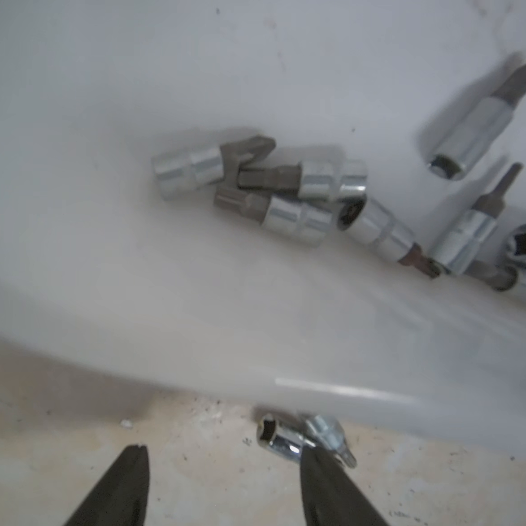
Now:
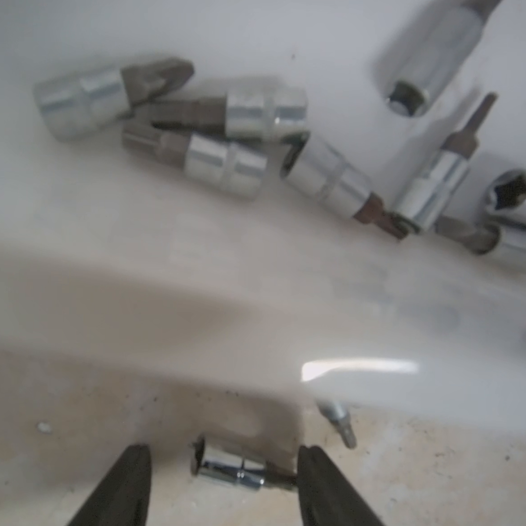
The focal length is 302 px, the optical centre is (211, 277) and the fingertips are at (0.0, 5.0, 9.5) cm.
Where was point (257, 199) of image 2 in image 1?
[319, 246]
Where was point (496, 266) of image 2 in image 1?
[514, 300]
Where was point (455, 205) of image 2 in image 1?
[481, 252]
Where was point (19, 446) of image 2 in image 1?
[104, 438]
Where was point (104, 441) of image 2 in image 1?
[174, 435]
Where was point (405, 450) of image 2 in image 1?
[424, 449]
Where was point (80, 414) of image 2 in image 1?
[157, 413]
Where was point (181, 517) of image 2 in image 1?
[233, 500]
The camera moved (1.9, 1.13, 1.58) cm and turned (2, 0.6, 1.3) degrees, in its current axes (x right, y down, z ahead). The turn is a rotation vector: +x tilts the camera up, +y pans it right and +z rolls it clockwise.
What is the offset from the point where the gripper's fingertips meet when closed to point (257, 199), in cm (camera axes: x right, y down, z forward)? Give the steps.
Same point in image 1: (319, 246)
Lens distortion: small
With the camera's turn undone = (319, 246) rotated by (-2, -0.6, -1.3) degrees = (315, 254)
Disparity in x = 315 - 257 = 58 px
Pixels from centre = 315 - 211 = 104 px
Depth = (focal length × move right - pixels from centre × move ahead) / disparity = (302 × 1.9 - 104 × 1.58) / 58 = (573.8 - 164.32) / 58 = 409.48 / 58 = 7.1 cm
Right of the camera = (x - centre x) × depth / focal length = (257 - 211) × 7.1 / 302 = 1.1 cm
Down from the camera = (y - centre y) × depth / focal length = (199 - 277) × 7.1 / 302 = -1.8 cm
From the fingertips = (right, down, depth) - fingertips = (1.1, -1.8, 7.1) - (0.0, 5.0, 9.5) = (1.1, -6.8, -2.4) cm
If I closed now, would that point be between the fingertips? no
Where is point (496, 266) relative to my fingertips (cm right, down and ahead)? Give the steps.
Same point in image 1: (514, 300)
Lens distortion: small, but non-square pixels can throw off triangulation
Estimated depth ≈ 8.6 cm
Right of the camera = (x - centre x) × depth / focal length = (496 - 211) × 8.6 / 302 = 8.1 cm
Down from the camera = (y - centre y) × depth / focal length = (266 - 277) × 8.6 / 302 = -0.3 cm
From the fingertips = (right, down, depth) - fingertips = (8.1, -0.3, 8.6) - (0.0, 5.0, 9.5) = (8.1, -5.3, -0.9) cm
If I closed now, would that point be between the fingertips? no
